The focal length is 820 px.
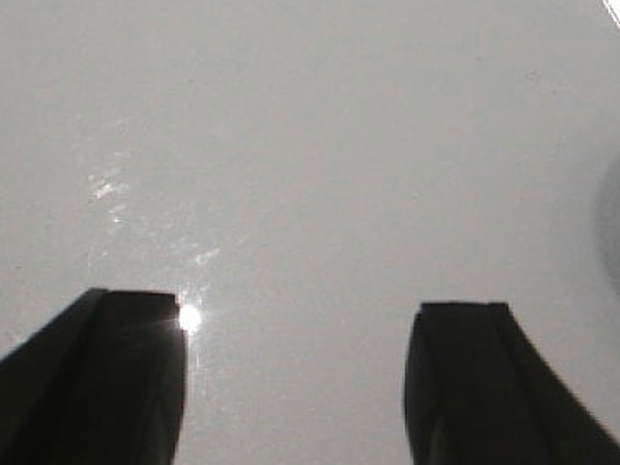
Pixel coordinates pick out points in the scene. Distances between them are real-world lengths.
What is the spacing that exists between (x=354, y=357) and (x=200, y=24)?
0.875ft

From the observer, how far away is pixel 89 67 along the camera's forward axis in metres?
0.525

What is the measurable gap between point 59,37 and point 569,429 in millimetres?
517

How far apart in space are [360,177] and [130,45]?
188 mm

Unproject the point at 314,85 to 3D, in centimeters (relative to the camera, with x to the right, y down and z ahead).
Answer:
(0.3, -9.3, 51.1)

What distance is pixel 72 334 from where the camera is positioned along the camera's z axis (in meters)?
0.102

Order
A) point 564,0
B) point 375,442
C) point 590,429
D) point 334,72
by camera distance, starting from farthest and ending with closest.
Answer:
point 564,0
point 334,72
point 375,442
point 590,429

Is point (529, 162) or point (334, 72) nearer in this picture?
point (529, 162)

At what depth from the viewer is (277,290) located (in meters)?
0.426

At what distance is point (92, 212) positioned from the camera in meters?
0.456

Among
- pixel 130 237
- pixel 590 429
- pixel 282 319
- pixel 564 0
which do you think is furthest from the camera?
pixel 564 0

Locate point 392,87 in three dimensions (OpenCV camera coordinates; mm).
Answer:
(52, -91, 509)

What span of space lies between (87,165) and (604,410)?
30.5 centimetres

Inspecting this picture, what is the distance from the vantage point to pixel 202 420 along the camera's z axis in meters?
0.386

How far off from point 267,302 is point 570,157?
0.198 meters

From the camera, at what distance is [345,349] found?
0.406 meters

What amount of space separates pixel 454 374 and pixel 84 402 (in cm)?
4.3

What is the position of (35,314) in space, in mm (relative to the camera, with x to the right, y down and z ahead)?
(-139, 41, 420)

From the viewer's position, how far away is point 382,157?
476mm

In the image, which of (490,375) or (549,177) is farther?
(549,177)

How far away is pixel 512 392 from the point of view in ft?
0.315

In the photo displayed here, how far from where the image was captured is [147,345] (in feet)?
0.342

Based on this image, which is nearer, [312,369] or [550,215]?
[312,369]
